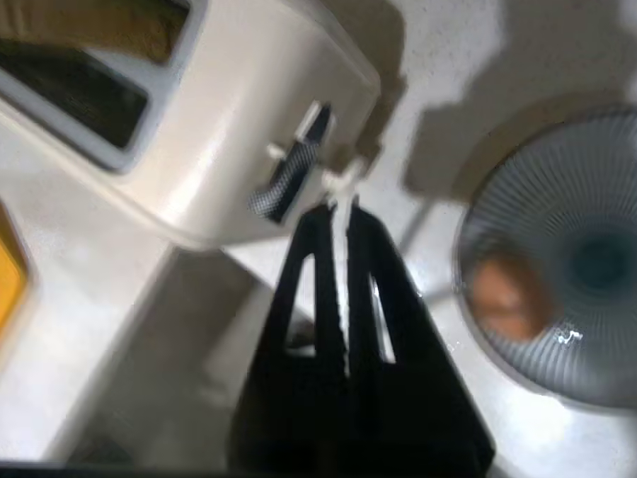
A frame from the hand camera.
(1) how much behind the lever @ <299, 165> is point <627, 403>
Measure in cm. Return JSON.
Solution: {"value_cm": 9.1}
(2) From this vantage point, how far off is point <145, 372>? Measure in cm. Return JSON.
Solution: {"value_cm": 40.8}
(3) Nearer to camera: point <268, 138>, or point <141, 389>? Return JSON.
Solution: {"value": "point <268, 138>"}
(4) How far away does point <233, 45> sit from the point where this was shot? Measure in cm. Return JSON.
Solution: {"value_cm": 18.2}
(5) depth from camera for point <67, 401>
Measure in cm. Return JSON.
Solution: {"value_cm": 42.6}
